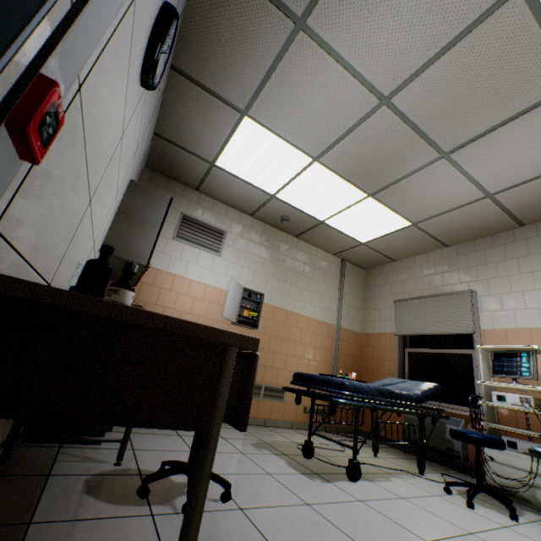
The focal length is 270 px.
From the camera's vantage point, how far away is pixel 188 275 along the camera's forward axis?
404 centimetres

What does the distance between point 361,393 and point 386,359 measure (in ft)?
9.12

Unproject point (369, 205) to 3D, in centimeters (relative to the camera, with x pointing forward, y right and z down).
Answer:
(400, 147, -96)

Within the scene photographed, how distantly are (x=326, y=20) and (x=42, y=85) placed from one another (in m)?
2.31

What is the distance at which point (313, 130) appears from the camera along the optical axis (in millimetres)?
2969

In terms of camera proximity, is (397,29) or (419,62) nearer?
(397,29)

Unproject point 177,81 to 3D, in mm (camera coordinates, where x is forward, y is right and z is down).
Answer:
(2715, -937, -1896)

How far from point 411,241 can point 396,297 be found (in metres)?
1.16

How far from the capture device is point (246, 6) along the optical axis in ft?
6.74

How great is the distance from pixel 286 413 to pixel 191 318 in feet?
7.18

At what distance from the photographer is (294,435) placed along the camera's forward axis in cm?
385

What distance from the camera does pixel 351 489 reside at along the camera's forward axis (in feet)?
7.20

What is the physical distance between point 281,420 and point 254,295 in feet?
6.63

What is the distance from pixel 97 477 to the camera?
163 cm

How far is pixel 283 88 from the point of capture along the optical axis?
2590mm

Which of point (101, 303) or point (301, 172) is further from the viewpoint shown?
point (301, 172)

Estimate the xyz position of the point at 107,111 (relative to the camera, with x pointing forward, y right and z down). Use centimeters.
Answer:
(118, -71, -69)

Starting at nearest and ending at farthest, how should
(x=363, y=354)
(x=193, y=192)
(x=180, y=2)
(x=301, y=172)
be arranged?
(x=180, y=2) < (x=301, y=172) < (x=193, y=192) < (x=363, y=354)

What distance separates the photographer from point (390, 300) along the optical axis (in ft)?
17.4

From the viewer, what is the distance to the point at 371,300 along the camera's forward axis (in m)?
5.72

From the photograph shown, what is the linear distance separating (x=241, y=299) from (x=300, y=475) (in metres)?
2.55

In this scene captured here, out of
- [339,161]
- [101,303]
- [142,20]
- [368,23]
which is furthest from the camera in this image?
[339,161]

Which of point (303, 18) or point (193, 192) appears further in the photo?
point (193, 192)
